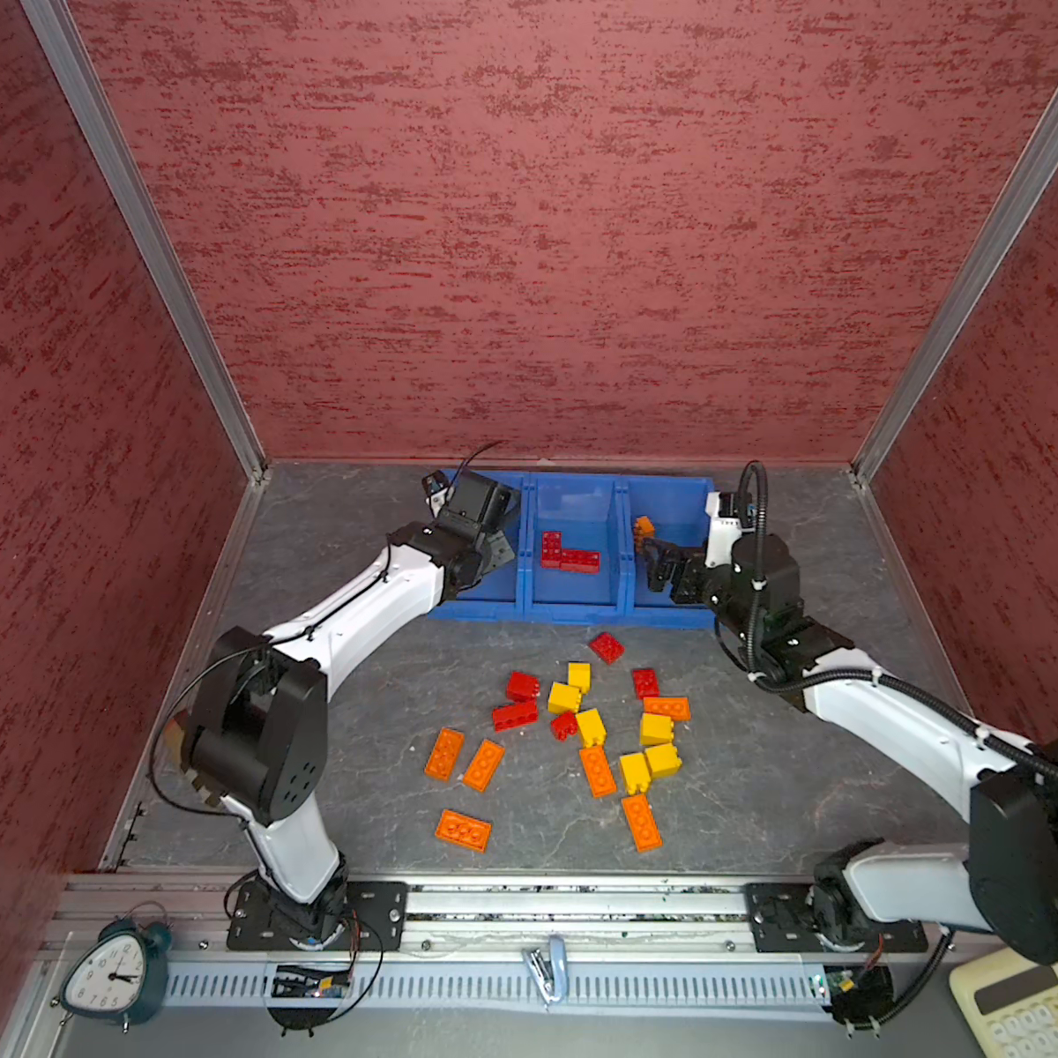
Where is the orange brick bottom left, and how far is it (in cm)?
(451, 826), 81.9 cm
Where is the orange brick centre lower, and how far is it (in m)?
(603, 783), 0.858 m
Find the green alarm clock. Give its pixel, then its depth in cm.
(128, 956), 70.0 cm
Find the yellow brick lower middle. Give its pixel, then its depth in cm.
(634, 767), 85.1 cm
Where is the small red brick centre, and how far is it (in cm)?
(566, 725), 88.8 cm
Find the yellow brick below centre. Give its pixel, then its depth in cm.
(593, 731), 88.6 cm
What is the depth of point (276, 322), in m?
1.04
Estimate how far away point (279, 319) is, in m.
1.04
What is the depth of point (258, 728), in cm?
49.4
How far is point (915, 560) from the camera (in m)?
1.13
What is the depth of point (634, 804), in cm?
83.7
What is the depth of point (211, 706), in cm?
48.5
